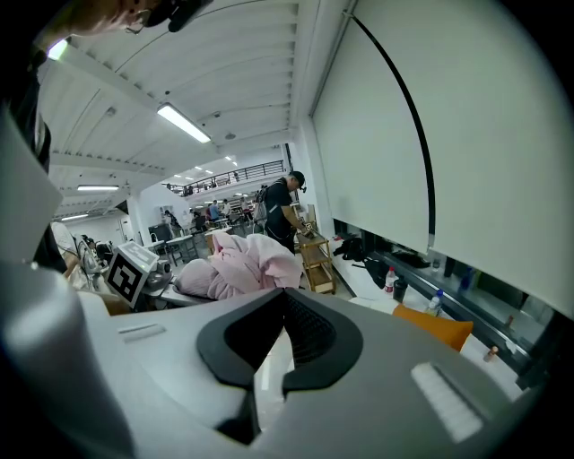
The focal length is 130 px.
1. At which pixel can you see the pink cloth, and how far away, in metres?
column 239, row 270, 0.2 m
